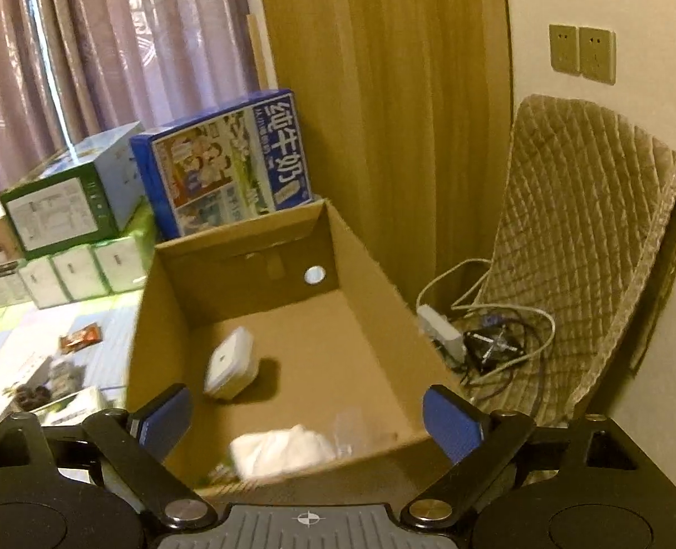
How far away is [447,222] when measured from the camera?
94.9 centimetres

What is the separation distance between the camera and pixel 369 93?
2.479ft

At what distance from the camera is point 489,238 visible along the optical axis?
999 mm

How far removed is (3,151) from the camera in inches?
49.97

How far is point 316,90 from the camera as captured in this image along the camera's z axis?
734 millimetres

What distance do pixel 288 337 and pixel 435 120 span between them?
57.4 centimetres

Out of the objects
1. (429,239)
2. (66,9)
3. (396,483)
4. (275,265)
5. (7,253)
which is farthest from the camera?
(66,9)

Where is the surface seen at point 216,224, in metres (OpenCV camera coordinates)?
(-0.195, -0.081, 0.655)

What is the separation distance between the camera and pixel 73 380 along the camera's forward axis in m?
0.438

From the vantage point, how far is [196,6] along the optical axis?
49.05 inches

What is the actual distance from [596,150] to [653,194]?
0.143 m

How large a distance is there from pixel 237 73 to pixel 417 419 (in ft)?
4.682

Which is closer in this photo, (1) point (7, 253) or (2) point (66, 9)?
(1) point (7, 253)

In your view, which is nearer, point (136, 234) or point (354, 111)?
point (136, 234)

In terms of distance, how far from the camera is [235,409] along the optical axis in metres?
0.401

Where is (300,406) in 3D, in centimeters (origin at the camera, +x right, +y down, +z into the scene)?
(-3.6, 13.1, 40.0)

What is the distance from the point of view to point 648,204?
0.442 metres

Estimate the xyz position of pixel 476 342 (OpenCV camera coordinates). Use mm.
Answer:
(296, 143, 847)

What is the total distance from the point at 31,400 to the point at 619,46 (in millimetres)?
959

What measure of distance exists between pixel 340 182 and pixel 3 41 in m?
1.513

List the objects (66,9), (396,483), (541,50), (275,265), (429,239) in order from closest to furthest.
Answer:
(396,483) < (275,265) < (541,50) < (429,239) < (66,9)

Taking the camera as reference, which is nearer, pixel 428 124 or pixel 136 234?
pixel 136 234

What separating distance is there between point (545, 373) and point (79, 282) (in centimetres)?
86.5
